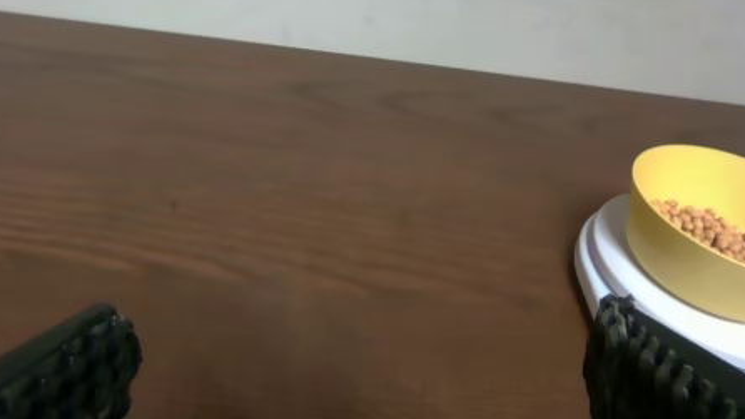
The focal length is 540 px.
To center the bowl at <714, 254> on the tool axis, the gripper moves 169 millimetres right and 90 millimetres down.
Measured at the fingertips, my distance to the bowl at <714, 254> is 239 millimetres.
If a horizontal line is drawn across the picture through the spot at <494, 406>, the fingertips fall above it.
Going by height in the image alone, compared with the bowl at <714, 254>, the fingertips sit lower.
